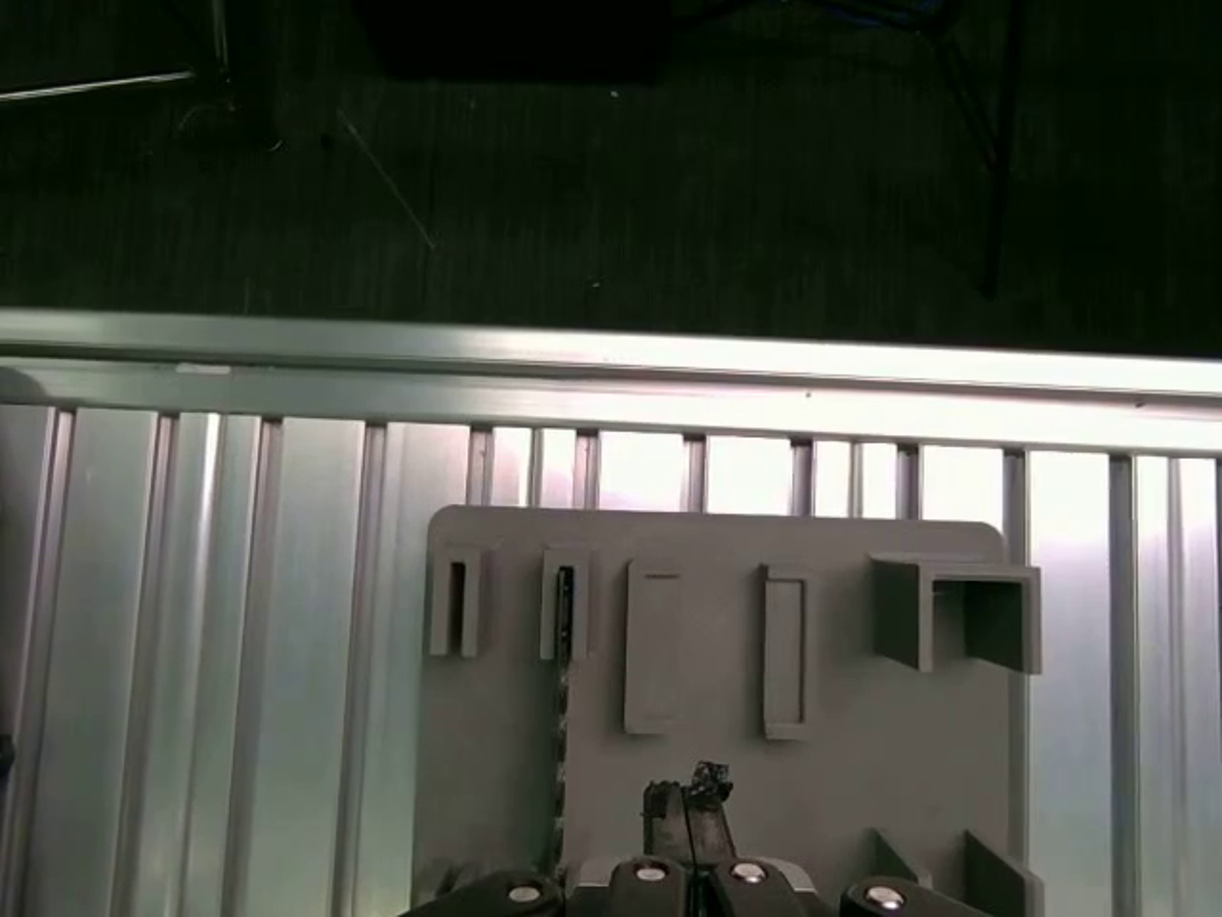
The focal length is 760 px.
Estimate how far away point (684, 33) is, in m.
1.143
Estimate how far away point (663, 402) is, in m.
0.281
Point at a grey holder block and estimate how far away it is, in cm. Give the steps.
Pixel: (927, 597)
Edge pixels: (876, 612), (1040, 615)
Apparent size = sqrt((1040 - 876)^2 + (615 - 612)^2) = 164 px
Real size ≈ 5.0 cm
Depth = focal length * real size / apparent size = 760 * 5.0 / 164 = 23.2 cm
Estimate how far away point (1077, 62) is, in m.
1.123
